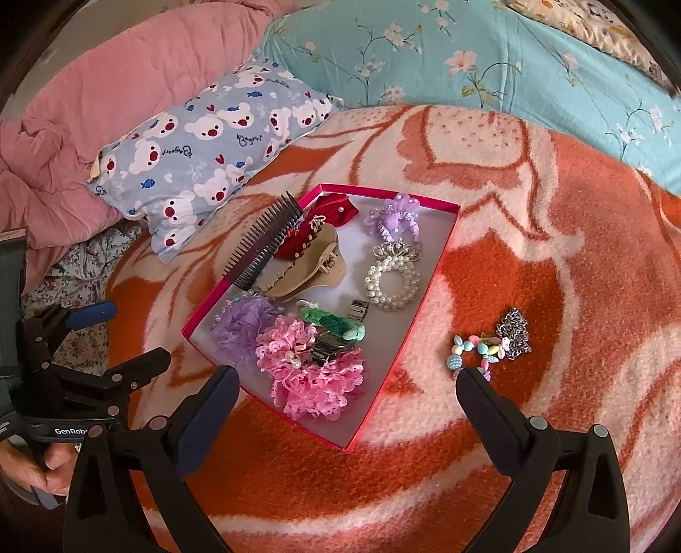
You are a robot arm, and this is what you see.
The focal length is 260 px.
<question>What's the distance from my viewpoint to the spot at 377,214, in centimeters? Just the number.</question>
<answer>30.3</answer>
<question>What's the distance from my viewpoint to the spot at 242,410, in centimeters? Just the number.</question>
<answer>20.4</answer>
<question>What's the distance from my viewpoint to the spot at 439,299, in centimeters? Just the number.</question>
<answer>24.3</answer>
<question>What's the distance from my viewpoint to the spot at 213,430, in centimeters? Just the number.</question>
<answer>7.8</answer>
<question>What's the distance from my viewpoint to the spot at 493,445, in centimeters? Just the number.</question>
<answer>6.8</answer>
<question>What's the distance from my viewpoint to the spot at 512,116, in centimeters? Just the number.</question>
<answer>32.5</answer>
